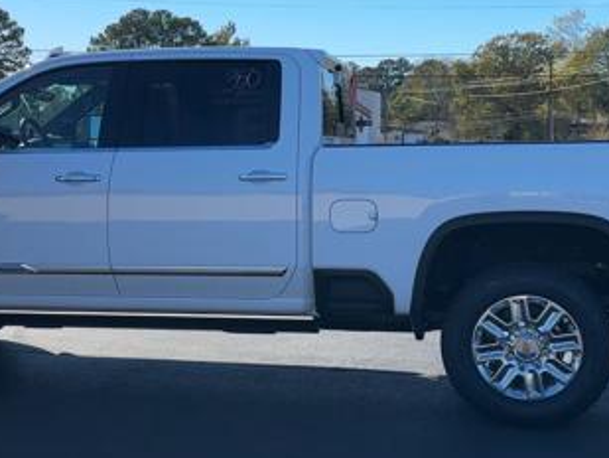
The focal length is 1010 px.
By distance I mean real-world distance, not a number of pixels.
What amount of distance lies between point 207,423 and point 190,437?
0.98ft

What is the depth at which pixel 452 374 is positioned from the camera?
5.69m

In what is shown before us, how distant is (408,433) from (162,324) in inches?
62.2

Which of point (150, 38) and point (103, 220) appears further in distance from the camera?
point (150, 38)

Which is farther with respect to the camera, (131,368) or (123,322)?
(131,368)

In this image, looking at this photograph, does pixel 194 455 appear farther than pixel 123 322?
No

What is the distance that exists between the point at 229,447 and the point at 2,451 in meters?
1.17

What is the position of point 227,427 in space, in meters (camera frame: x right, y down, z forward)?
(-0.43, 1.11, 5.60)

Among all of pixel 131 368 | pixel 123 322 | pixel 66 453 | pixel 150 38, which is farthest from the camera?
pixel 150 38

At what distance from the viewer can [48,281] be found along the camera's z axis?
5959 millimetres

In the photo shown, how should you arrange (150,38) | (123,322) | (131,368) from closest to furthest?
(123,322) → (131,368) → (150,38)

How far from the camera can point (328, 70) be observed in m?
6.32

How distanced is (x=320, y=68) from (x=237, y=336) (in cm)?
309

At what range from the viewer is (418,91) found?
76.5m

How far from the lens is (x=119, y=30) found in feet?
243

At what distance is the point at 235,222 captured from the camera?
5682 millimetres

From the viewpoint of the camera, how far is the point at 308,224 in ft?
18.5

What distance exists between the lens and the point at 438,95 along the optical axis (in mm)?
77883

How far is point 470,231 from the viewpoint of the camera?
5.75 metres

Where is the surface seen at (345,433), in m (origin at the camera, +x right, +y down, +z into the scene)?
(0.22, 1.11, 5.50)

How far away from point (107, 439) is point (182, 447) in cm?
43

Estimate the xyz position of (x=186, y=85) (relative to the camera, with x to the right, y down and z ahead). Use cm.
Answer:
(-71, -86, 601)

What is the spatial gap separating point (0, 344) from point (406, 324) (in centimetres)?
370
